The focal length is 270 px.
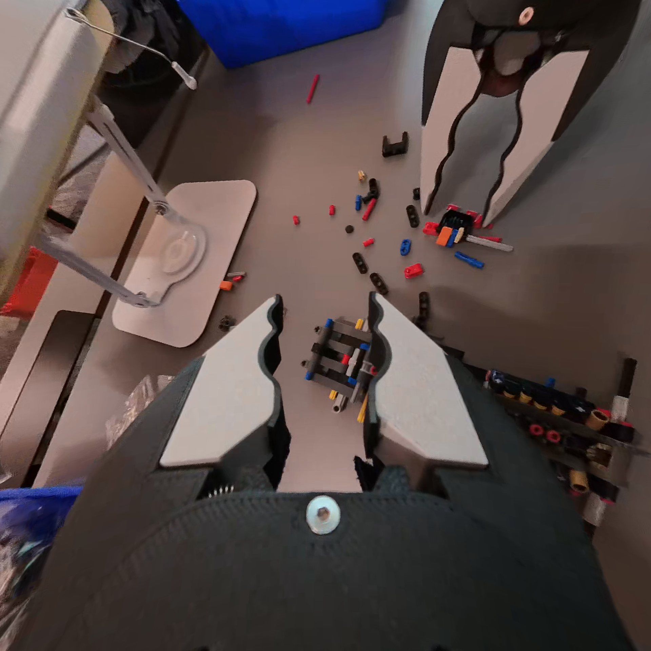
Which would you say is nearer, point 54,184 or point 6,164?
point 6,164

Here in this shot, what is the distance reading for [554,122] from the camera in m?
0.17

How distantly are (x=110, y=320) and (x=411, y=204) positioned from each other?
0.41m

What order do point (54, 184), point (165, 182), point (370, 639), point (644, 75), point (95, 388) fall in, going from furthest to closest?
point (165, 182), point (95, 388), point (644, 75), point (54, 184), point (370, 639)

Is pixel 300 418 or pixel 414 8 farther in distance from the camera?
pixel 414 8

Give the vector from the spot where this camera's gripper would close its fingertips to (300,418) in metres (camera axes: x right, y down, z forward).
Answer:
(-0.022, 0.097, 0.087)

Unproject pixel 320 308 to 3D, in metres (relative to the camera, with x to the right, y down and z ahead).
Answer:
(-0.004, -0.017, 0.264)

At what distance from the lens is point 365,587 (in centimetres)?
4.1

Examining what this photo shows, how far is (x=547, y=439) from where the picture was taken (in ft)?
0.50

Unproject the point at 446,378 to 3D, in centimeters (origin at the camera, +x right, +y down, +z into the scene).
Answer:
(3.7, 1.6, 8.3)

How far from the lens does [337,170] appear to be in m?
0.31

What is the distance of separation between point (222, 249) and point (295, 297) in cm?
12.5

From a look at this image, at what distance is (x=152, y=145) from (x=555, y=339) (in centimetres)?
63.0

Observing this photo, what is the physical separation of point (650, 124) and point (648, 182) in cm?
5.3

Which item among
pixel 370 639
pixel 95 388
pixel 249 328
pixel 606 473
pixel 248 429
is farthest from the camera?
pixel 95 388

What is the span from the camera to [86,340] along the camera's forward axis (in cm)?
38.1

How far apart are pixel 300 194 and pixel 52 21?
22.6cm

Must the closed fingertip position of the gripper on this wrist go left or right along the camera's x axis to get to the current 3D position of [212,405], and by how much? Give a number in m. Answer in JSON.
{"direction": "left", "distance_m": 0.031}

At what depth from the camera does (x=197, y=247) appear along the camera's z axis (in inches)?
13.37

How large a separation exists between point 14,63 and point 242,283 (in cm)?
21.9

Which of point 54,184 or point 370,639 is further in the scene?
point 54,184

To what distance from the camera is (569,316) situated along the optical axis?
0.19 meters

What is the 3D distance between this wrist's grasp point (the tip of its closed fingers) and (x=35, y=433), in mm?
456

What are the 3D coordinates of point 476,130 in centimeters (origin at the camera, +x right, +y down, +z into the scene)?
(14.5, -18.6, 26.1)

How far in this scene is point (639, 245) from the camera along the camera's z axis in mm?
190

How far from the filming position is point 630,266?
18.8 centimetres

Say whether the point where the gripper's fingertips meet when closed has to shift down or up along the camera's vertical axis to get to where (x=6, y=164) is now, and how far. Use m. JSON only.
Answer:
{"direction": "up", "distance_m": 0.082}
